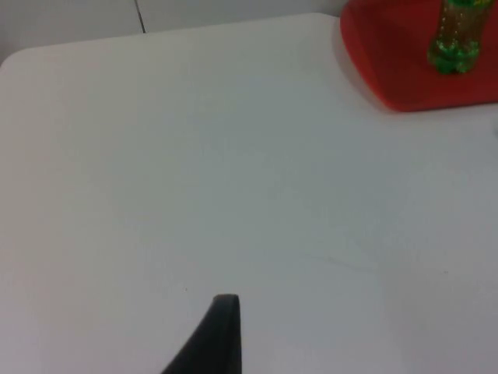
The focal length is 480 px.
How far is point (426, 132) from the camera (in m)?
0.56
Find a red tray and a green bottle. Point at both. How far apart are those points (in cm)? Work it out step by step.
Red tray: pixel (387, 34), depth ≈ 68.8 cm
Green bottle: pixel (455, 44), depth ≈ 58.7 cm
Offset across the image ≈ 7.1 cm
Depth offset = 68.8 − 58.7 = 10.1 cm
Distance = √(offset across the image² + depth offset²) = √(7.1² + 10.1²) = 12.3 cm
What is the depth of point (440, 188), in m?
0.51
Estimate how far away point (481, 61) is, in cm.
63.5
